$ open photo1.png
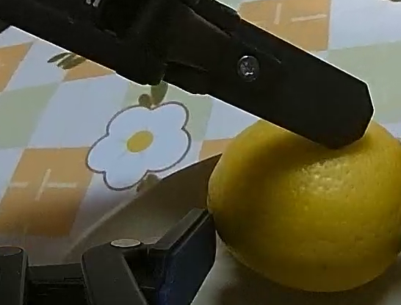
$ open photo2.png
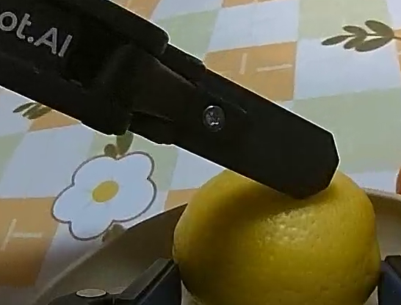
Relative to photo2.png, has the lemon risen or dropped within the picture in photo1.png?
Risen.

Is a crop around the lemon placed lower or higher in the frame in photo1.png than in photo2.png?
Higher.

